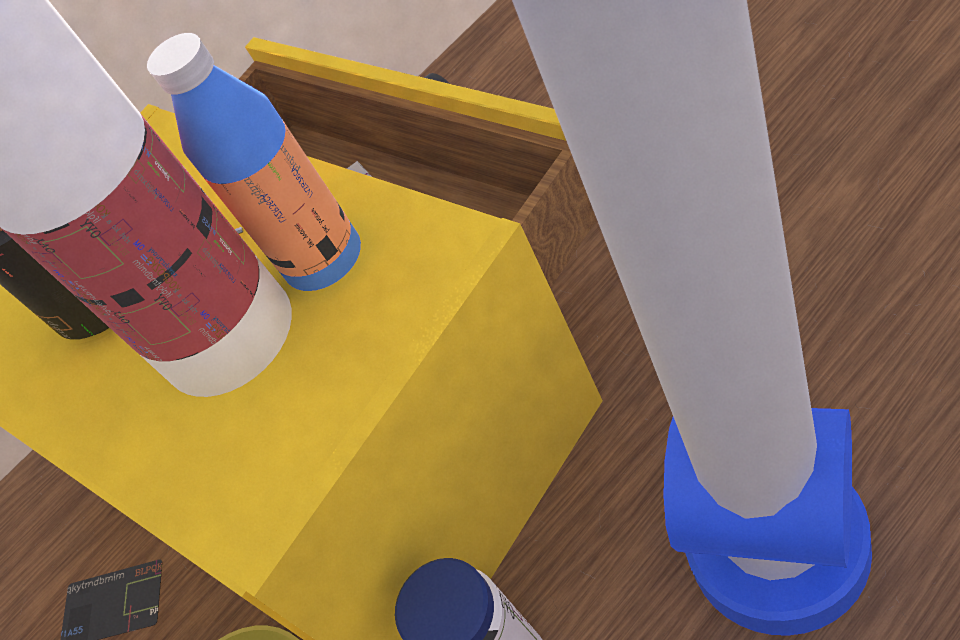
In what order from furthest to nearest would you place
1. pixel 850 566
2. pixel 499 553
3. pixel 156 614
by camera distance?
pixel 156 614 → pixel 499 553 → pixel 850 566

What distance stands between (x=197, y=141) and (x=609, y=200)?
271 millimetres

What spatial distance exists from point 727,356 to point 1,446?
1.03 metres

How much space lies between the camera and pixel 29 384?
0.66 metres

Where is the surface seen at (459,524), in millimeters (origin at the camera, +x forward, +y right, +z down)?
(650, -13, 130)

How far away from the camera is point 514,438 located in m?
0.67

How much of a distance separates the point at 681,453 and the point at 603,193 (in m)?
0.25

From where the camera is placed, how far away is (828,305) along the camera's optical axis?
2.431 ft

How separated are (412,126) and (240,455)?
30.0cm

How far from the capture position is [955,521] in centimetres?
62.7

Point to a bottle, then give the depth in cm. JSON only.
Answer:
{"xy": [255, 166], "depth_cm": 54.1}

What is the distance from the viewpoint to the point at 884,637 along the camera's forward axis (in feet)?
1.98

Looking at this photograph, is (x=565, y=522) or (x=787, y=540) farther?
(x=565, y=522)

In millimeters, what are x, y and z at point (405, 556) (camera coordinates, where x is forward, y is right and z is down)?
(612, -45, 142)

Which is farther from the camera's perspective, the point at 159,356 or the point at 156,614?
the point at 156,614

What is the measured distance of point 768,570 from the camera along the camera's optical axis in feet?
1.96

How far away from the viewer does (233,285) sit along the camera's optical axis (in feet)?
1.84

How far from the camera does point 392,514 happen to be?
1.926 ft
